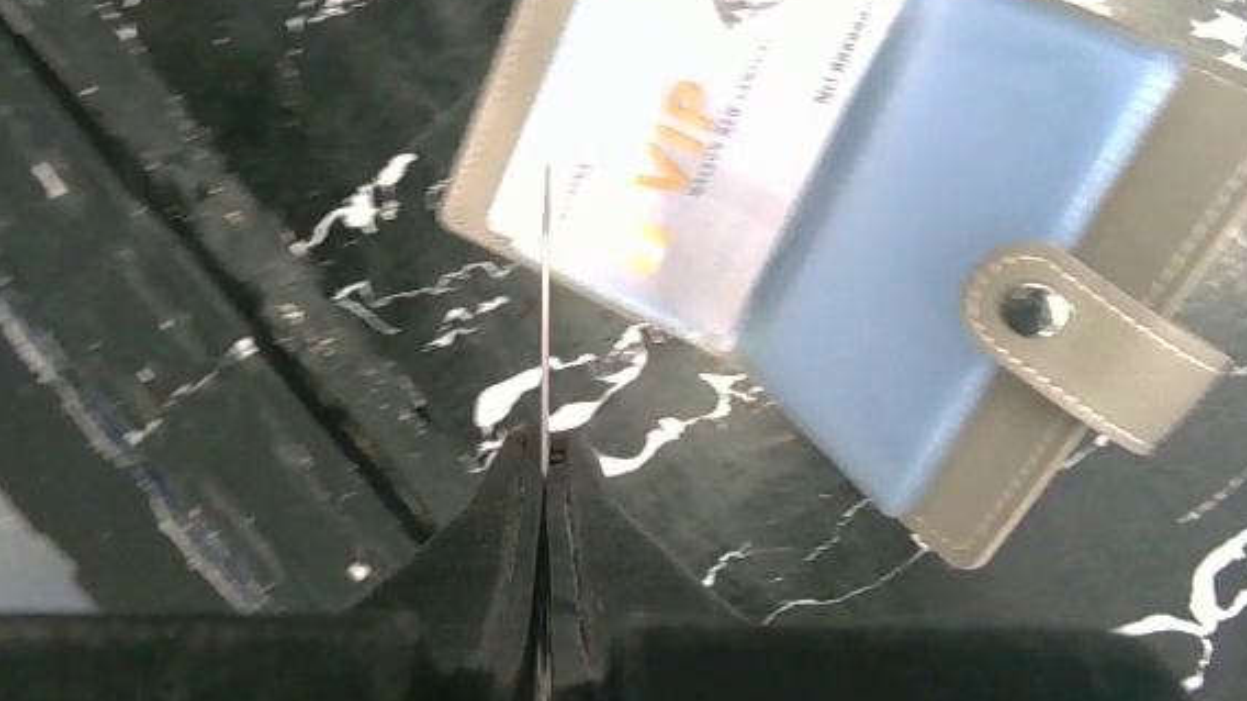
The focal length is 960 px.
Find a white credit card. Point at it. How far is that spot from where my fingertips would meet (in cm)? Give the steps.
Where the fingertips would meet: at (544, 450), depth ≈ 14.9 cm
White credit card: at (738, 1), depth ≈ 20.5 cm
Forward = object depth - fingertip depth = 20.5 - 14.9 = 5.6 cm
Right of the fingertips ≈ 4.1 cm
Down from the fingertips ≈ -8.9 cm
Straight-line distance = sqrt(forward^2 + right^2 + down^2) = sqrt(5.6^2 + 4.1^2 + (-8.9)^2) = 11.3 cm
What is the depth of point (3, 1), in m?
0.267
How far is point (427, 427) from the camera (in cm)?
27.5
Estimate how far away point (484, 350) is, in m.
0.260
